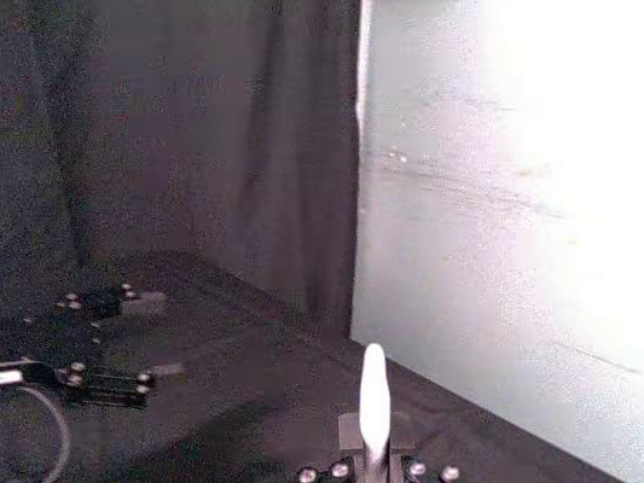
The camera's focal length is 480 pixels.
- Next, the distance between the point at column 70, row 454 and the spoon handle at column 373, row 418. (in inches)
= 14.1
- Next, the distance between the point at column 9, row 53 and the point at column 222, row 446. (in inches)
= 22.5
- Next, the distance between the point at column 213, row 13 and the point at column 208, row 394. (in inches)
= 22.7
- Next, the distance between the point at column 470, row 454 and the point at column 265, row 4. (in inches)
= 28.1
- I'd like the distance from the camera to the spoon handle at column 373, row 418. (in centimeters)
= 14.3
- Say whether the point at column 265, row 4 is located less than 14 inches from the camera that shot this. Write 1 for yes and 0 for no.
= 0
